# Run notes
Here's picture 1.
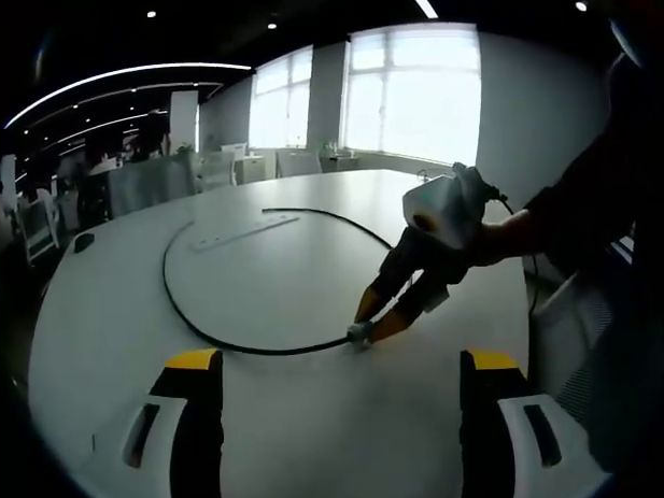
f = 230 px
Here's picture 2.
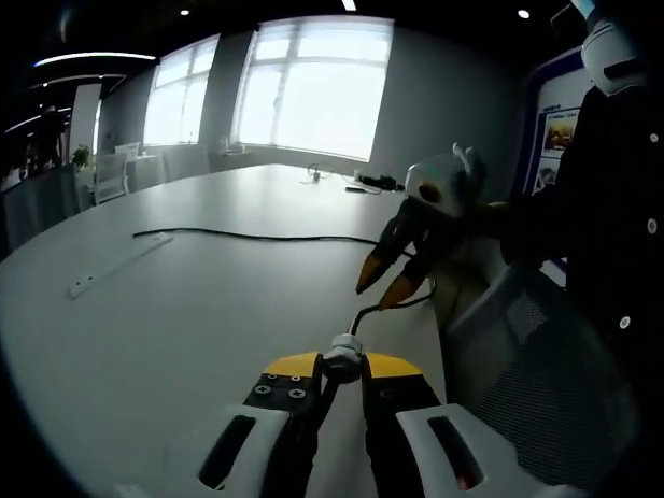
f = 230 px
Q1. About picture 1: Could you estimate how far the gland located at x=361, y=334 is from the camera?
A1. The gland located at x=361, y=334 sits about 229 mm away.

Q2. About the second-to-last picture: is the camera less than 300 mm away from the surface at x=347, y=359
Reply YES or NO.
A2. YES

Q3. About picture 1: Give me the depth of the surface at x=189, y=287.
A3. Roughly 308 mm.

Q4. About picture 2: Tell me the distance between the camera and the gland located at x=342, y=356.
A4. I'd say 107 mm.

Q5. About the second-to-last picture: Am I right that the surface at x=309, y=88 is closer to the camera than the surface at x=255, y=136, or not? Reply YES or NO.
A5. YES

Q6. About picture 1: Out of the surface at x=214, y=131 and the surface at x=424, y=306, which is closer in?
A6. I'd say the surface at x=424, y=306.

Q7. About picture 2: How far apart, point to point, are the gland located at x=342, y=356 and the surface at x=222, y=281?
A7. About 309 mm apart.

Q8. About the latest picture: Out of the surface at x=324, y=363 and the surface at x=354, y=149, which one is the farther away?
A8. The surface at x=354, y=149, I'd say.

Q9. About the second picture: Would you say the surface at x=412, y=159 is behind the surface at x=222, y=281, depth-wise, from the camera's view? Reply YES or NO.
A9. YES

